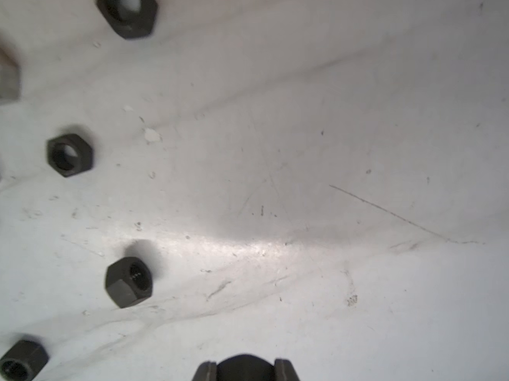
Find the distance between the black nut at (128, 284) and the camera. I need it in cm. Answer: 13.4 cm
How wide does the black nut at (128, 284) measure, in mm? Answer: 25 mm
